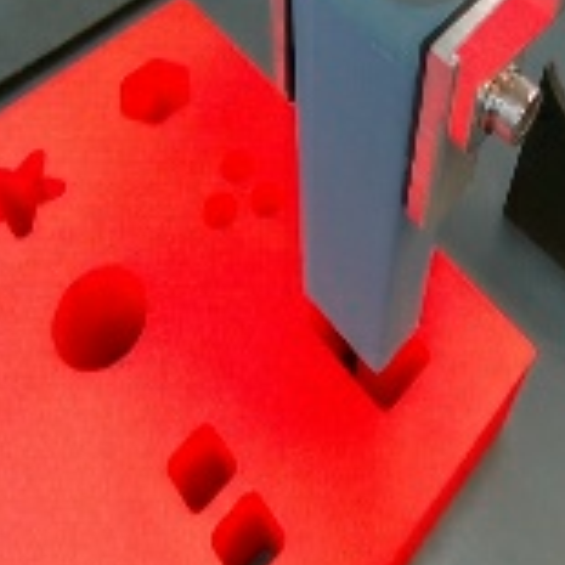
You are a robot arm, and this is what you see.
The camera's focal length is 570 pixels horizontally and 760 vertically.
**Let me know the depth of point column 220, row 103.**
Approx. 10.7 in

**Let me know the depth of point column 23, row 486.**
Approx. 7.7 in

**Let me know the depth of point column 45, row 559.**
Approx. 7.3 in

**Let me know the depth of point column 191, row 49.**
Approx. 11.4 in

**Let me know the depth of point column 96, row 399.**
Approx. 8.2 in

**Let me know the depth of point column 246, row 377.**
Approx. 8.2 in

